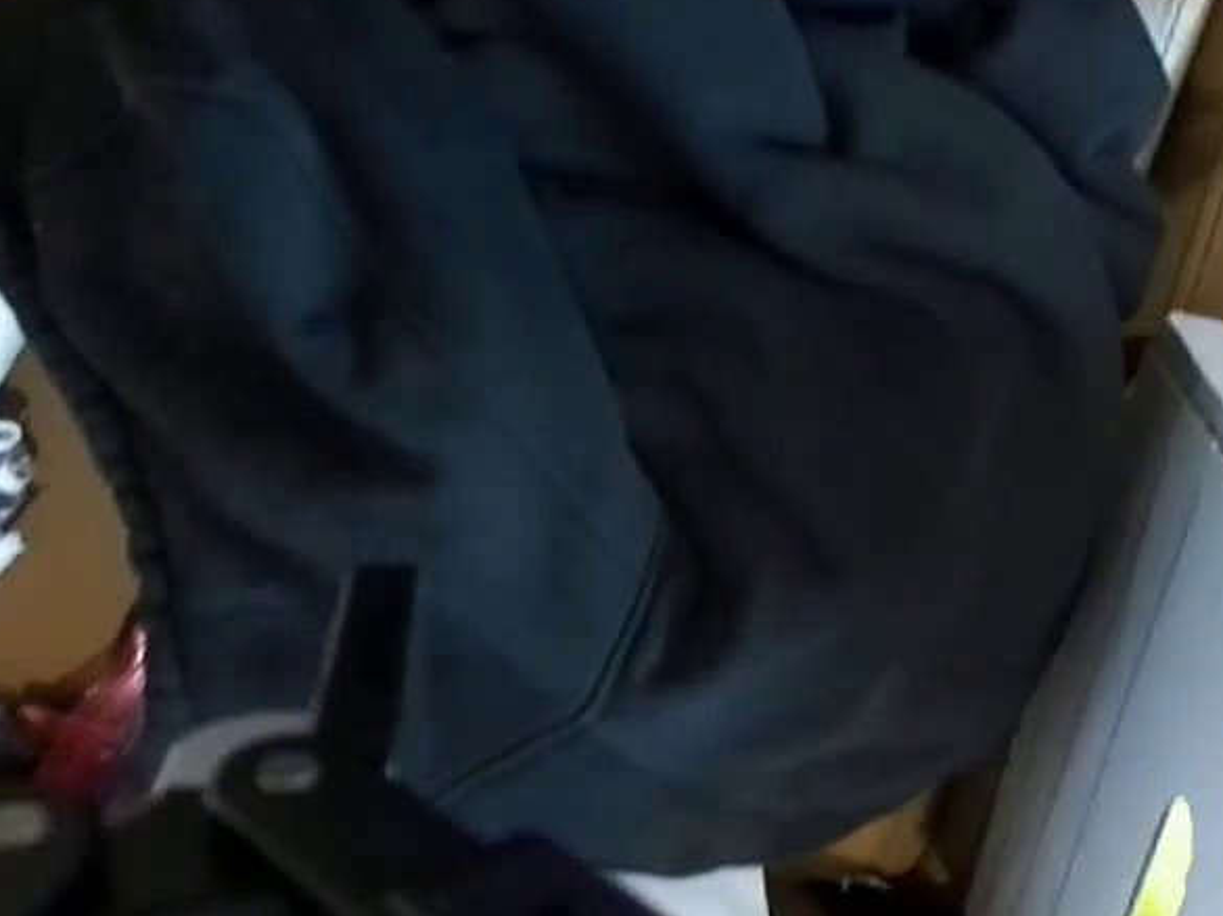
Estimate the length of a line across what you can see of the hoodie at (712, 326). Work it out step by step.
Physical size ≈ 39.5 cm
Edge pixels: (95, 458), (1158, 232)
Size in pixels = √((1158 − 95)² + (458 − 232)²) = 1087 px
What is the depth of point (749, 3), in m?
0.477
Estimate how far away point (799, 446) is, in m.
0.505
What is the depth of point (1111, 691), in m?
0.568
